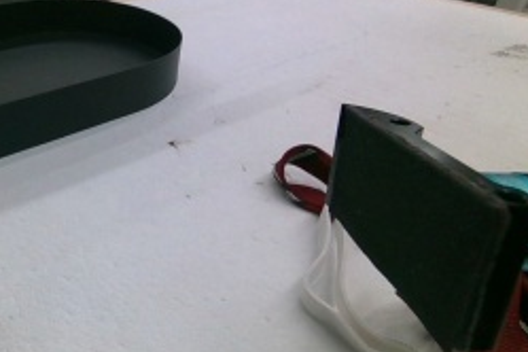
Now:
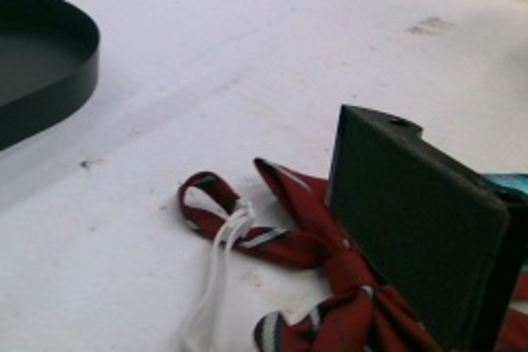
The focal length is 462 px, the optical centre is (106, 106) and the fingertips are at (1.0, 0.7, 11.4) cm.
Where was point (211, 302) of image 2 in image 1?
[325, 265]
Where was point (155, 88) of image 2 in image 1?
[236, 87]
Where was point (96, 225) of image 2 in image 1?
[191, 193]
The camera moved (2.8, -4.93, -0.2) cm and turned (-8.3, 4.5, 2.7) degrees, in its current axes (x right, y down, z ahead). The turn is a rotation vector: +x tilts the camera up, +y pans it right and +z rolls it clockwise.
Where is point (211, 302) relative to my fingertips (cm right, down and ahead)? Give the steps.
In image 1: (325, 265)
Lens distortion: small
Corrected for the turn = (325, 265) rotated by (8.3, -4.5, -2.7) degrees = (280, 181)
Disparity in y = 181 - 302 = -121 px
Pixels from centre = 181 - 106 = 75 px
Depth = (focal length · move down - pixels from centre · move ahead) / disparity = (462 · (-4.93) - 75 · (-0.2)) / (-121) = (-2277.66 - (-15)) / (-121) = -2262.66 / (-121) = 18.7 cm
Right of the camera = (x - centre x) · depth / focal length = (211 - 106) · 18.7 / 462 = 4.2 cm
Down from the camera = (y - centre y) · depth / focal length = (302 - 106) · 18.7 / 462 = 7.9 cm
Offset = (right, down, depth) - fingertips = (4.2, 7.9, 18.7) - (1.0, 0.7, 11.4) = (3.2, 7.2, 7.3) cm
If I closed now, would that point be between the fingertips? no
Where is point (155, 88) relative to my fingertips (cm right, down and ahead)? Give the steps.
In image 1: (236, 87)
Lens distortion: small
Corrected for the turn = (236, 87) rotated by (8.3, -4.5, -2.7) degrees = (197, 15)
Disparity in y = 15 - 88 = -73 px
Pixels from centre = 15 - 106 = -91 px
Depth = (focal length · move down - pixels from centre · move ahead) / disparity = (462 · (-4.93) - (-91) · (-0.2)) / (-73) = (-2277.66 - 18.2) / (-73) = -2295.86 / (-73) = 31.5 cm
Right of the camera = (x - centre x) · depth / focal length = (155 - 106) · 31.5 / 462 = 3.3 cm
Down from the camera = (y - centre y) · depth / focal length = (88 - 106) · 31.5 / 462 = -1.2 cm
Offset = (right, down, depth) - fingertips = (3.3, -1.2, 31.5) - (1.0, 0.7, 11.4) = (2.3, -1.9, 20.1) cm
If I closed now, would that point be between the fingertips? no
